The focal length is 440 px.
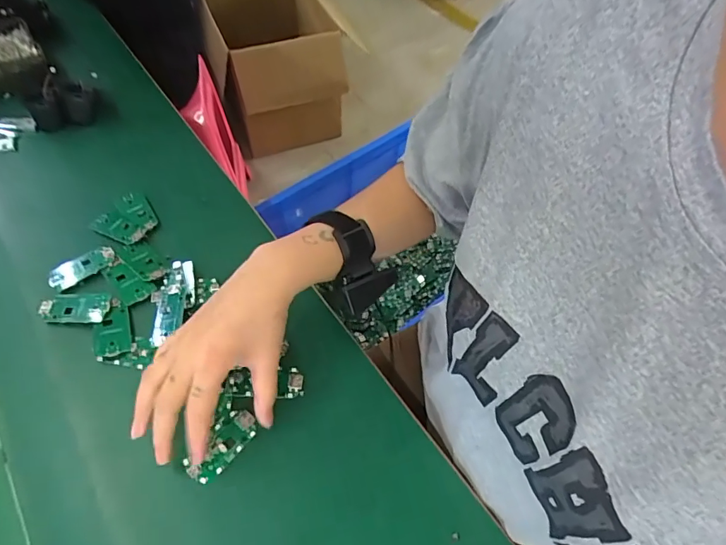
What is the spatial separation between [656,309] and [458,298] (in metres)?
0.124

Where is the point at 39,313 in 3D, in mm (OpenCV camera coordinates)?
(-312, 39, 423)

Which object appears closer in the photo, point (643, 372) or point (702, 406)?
point (702, 406)

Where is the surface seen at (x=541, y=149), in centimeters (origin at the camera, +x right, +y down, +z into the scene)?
(9.4, -6.4, 23.4)

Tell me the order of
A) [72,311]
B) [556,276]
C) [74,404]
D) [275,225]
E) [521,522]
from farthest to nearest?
[275,225]
[72,311]
[74,404]
[521,522]
[556,276]

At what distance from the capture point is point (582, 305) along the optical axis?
22.1 cm

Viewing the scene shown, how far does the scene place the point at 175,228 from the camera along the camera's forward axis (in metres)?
0.499

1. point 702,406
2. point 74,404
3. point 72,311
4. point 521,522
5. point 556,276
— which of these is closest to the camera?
point 702,406

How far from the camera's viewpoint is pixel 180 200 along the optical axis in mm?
523

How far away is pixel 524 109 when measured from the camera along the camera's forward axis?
0.821ft

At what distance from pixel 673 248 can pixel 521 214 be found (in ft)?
0.273

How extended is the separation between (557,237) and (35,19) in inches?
34.60

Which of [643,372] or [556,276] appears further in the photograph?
[556,276]

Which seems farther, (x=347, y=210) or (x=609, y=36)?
(x=347, y=210)

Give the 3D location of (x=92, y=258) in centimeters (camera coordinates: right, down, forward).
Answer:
(-28.5, -1.5, 46.5)

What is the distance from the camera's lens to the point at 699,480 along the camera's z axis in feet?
0.578

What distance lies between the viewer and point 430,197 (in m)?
0.415

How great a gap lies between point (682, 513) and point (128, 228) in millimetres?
525

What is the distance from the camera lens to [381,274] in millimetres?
424

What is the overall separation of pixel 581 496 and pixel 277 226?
0.815 meters

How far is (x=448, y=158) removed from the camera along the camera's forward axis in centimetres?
37.6

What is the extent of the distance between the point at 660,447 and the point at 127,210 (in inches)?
20.94

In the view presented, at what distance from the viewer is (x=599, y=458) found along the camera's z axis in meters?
0.218
